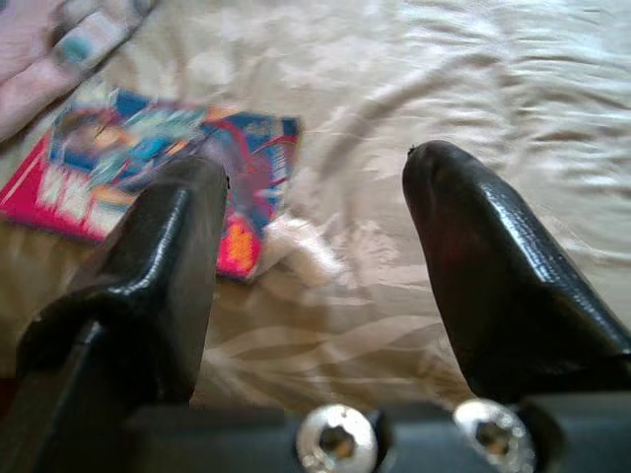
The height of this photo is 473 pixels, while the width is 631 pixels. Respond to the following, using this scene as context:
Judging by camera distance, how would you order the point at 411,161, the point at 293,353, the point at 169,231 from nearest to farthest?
the point at 169,231
the point at 411,161
the point at 293,353

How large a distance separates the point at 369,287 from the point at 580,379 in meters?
0.22

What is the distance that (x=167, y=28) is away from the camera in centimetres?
42.4

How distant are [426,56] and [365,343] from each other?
1.059 ft

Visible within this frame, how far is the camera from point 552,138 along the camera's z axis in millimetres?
372

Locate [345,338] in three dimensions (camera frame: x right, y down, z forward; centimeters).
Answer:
(2.2, 7.5, 27.5)

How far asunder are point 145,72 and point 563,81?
43.6 centimetres

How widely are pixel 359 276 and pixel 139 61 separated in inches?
12.19

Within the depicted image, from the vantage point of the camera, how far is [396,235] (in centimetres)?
30.9

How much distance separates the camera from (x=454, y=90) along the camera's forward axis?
402 mm

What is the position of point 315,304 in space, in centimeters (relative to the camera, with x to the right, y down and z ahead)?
(0.2, 5.3, 27.9)

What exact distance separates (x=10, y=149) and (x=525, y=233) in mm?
401

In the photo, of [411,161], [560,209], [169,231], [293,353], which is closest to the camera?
[169,231]

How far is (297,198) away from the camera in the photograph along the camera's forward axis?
0.32 metres

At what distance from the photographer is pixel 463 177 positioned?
2.82 inches

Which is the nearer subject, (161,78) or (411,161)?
(411,161)

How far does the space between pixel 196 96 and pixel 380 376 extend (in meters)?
0.30

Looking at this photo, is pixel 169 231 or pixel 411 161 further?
pixel 411 161

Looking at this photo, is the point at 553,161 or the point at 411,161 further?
the point at 553,161

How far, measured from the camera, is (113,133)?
33.1cm

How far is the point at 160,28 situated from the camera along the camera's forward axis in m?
0.42

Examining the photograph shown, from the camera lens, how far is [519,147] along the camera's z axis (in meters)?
0.36

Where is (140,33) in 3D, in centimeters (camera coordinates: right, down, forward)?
(-18.4, -21.1, 41.6)
